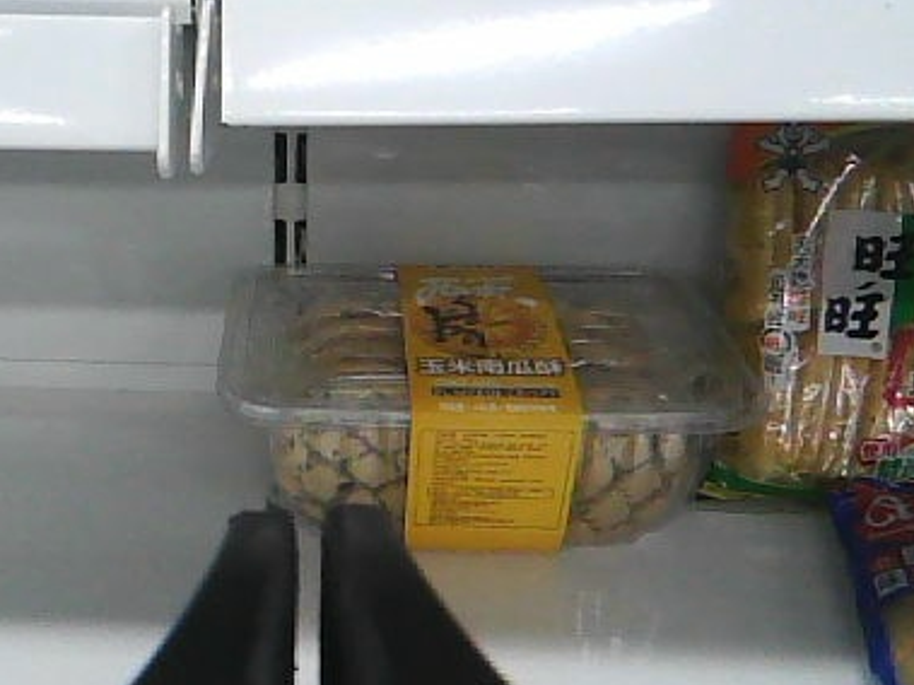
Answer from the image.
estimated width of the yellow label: 7.5 cm
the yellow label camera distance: 52.6 cm
